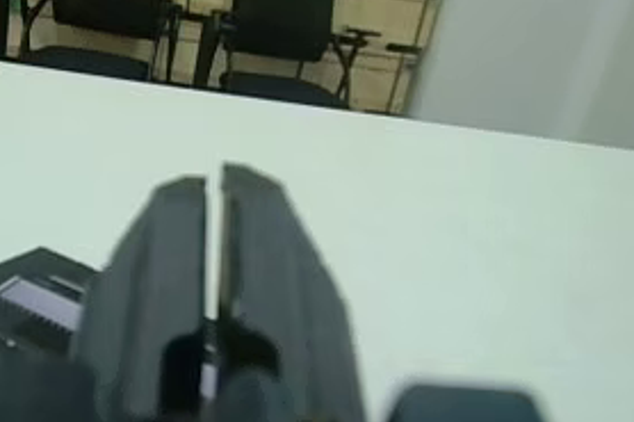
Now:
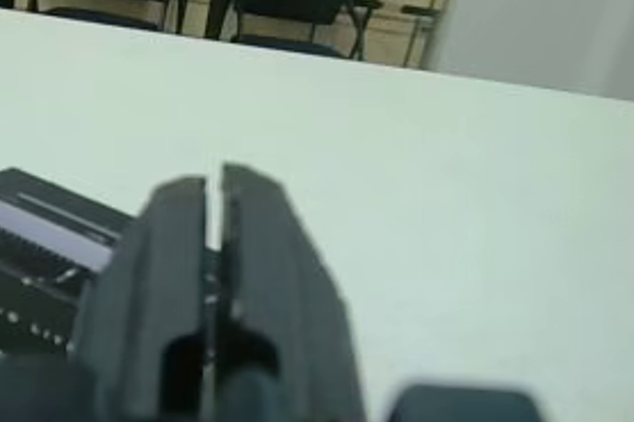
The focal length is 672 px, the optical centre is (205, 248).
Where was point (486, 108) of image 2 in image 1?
[478, 158]
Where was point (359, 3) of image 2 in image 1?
[344, 41]
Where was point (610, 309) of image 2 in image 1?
[611, 373]
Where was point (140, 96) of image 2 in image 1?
[145, 154]
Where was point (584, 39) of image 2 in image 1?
[564, 76]
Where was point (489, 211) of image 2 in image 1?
[489, 270]
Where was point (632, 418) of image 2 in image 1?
out of view
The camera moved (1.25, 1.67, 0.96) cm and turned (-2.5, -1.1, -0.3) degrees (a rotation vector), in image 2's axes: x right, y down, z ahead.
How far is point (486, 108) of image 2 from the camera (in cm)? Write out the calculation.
Same point in image 1: (478, 158)
Lens distortion: small
Without the rotation = (478, 158) rotated by (2.5, 1.1, 0.3) degrees = (496, 129)
Parallax in y = 129 - 108 = 21 px
Pixels from centre = 129 - 248 = -119 px
Depth = (focal length × move down - pixels from centre × move ahead) / parallax = (672 × 1.67 - (-119) × 0.96) / 21 = (1122.24 - (-114.24)) / 21 = 1236.48 / 21 = 58.9 cm
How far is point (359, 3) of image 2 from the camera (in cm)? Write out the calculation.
Same point in image 1: (344, 41)
Lens distortion: small
Without the rotation = (344, 41) rotated by (2.5, 1.1, 0.3) degrees = (361, 8)
Parallax in y = 8 - 3 = 5 px, too small to triangulate
Depth by eye ≈ 245.3 cm
